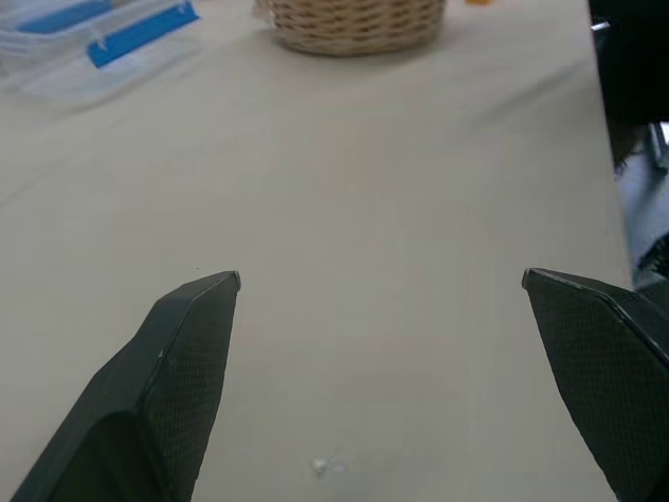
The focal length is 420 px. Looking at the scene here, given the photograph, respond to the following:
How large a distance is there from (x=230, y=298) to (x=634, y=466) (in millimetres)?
83

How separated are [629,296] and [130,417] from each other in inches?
3.30

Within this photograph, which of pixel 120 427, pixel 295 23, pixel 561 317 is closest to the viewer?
pixel 120 427

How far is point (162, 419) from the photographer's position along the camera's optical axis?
6.1 centimetres

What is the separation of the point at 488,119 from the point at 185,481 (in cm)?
33.9

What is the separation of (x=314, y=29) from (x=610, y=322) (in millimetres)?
397

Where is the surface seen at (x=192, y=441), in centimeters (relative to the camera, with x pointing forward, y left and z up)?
(7.0, 2.4, -3.2)

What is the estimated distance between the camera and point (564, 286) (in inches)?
3.39

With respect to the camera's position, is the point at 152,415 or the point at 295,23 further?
the point at 295,23

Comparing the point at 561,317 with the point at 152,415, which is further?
the point at 561,317

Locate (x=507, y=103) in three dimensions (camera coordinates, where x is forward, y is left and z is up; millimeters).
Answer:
(351, -146, 125)

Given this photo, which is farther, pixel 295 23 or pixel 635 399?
pixel 295 23

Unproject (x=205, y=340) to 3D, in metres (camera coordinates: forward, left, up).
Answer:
(0.079, 0.024, -0.017)

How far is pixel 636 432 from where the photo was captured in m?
0.064

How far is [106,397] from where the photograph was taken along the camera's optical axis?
0.057 meters

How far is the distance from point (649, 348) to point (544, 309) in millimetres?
32

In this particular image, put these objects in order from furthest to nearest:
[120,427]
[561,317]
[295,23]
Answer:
[295,23]
[561,317]
[120,427]

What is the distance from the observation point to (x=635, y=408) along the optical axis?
6.4 centimetres

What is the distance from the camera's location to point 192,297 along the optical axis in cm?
7.7

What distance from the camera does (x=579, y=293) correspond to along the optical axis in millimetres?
81

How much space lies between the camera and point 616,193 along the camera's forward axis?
0.265 meters

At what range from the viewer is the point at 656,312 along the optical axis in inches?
2.73
